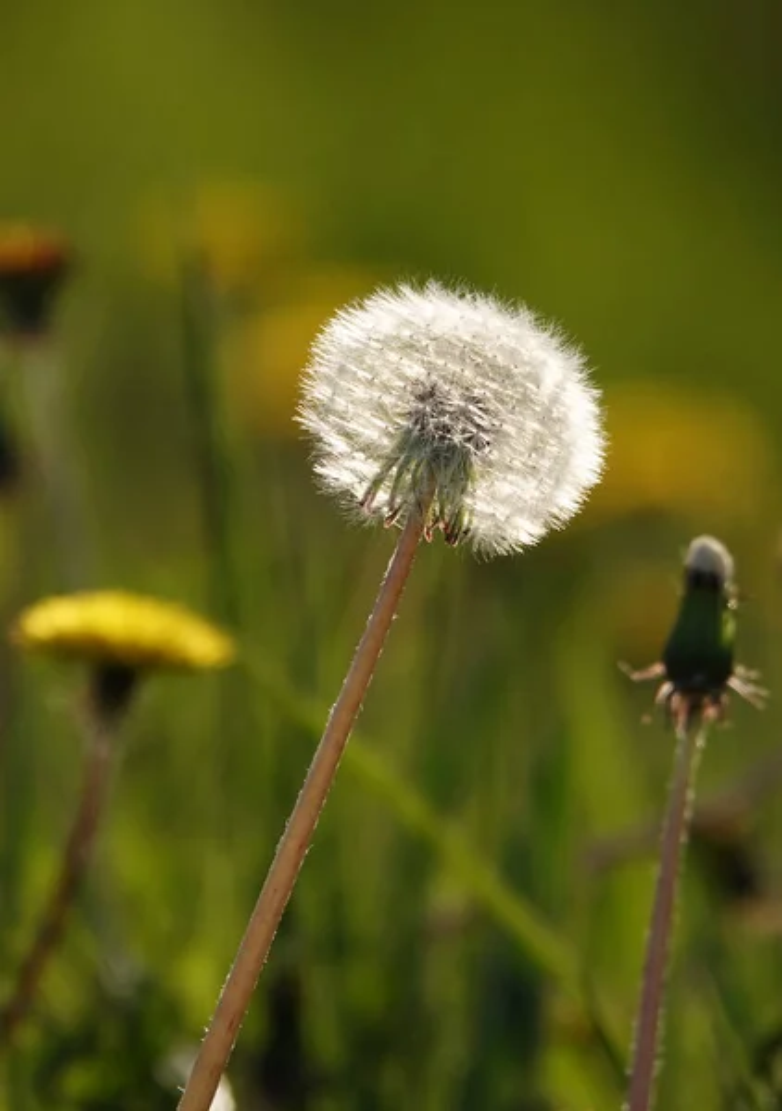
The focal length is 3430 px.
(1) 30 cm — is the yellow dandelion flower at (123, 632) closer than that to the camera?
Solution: No
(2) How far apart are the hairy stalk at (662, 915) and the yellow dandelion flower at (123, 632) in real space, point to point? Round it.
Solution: 17 cm
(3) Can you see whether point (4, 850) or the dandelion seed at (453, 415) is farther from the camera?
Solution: Point (4, 850)
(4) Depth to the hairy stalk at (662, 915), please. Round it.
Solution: 48 cm
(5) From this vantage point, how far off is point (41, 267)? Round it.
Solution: 81 cm
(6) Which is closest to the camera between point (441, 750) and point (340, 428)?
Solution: Point (340, 428)
